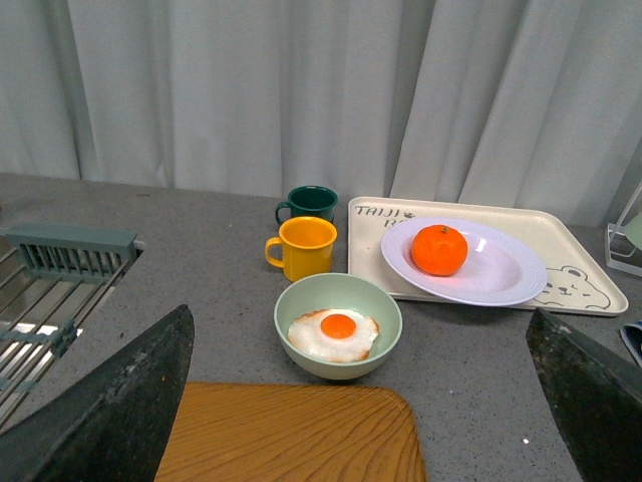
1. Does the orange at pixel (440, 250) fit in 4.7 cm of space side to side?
No.
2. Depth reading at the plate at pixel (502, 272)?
About 59.1 cm.
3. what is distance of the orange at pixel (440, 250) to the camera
About 53.9 cm.
